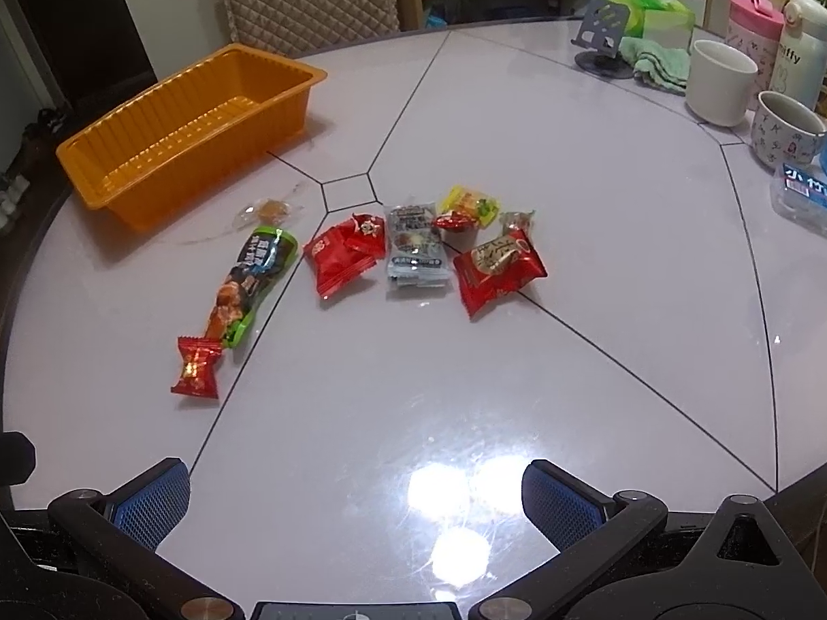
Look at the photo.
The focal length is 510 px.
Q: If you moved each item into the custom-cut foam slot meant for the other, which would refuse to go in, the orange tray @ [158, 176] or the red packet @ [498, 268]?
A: The orange tray.
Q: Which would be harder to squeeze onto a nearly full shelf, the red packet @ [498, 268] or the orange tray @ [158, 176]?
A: The orange tray.
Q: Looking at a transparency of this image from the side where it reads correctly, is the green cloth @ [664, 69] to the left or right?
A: Right.
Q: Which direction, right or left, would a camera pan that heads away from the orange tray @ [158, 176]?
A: Right.
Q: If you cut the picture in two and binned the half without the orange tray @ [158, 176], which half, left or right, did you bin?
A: Right.
